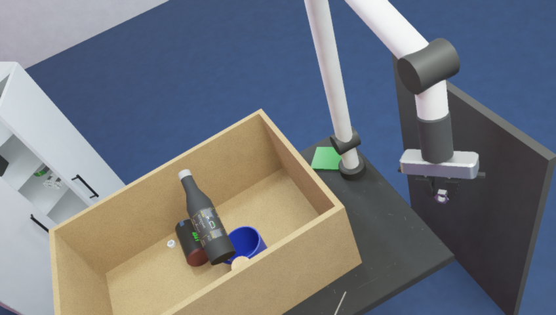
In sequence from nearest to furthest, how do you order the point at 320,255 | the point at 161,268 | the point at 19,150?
1. the point at 320,255
2. the point at 161,268
3. the point at 19,150

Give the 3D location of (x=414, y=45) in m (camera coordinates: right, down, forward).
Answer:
(0.180, -0.147, 0.557)

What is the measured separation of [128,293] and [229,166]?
1.378 ft

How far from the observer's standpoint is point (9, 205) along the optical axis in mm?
1554

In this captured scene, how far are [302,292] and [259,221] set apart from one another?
0.857 feet

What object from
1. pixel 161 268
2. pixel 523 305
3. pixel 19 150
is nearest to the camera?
pixel 161 268

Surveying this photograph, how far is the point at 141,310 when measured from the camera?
1.057 m

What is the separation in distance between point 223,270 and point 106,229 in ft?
1.051

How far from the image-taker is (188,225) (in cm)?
111.4

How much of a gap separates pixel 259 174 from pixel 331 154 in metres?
0.213

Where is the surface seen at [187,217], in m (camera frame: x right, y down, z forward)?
(-0.253, 0.168, 1.189)

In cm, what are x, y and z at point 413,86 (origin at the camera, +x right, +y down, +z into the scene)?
(18.1, -9.5, 56.6)

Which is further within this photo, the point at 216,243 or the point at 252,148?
the point at 252,148

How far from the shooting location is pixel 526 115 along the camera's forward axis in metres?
1.882

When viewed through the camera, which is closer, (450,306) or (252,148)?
(252,148)

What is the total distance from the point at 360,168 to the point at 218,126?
150.5cm

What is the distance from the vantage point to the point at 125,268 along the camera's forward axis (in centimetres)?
116.4

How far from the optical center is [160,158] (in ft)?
8.033

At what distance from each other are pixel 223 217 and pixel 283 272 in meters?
0.373

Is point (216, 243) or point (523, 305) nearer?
point (216, 243)

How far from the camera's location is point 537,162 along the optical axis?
2.771 ft

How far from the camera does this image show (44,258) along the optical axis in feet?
5.688

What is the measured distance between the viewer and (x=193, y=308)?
0.791 meters
